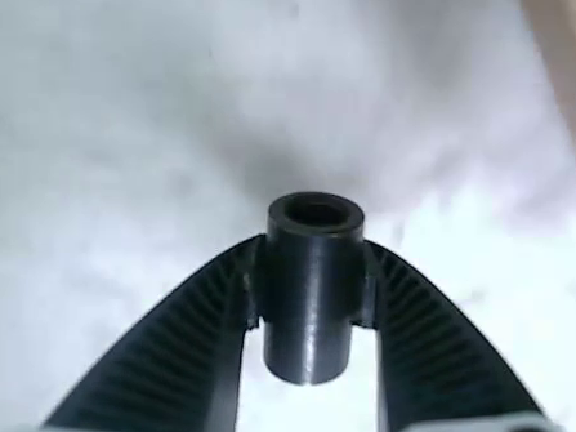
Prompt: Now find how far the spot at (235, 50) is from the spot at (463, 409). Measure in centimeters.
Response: 8.7

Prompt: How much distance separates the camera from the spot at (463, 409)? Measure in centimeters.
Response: 8.5

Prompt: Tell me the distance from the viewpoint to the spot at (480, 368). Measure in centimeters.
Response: 9.2

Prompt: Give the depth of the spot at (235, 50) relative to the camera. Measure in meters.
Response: 0.129

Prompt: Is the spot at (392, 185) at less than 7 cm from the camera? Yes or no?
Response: No.

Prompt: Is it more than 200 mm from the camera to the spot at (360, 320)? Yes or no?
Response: No.

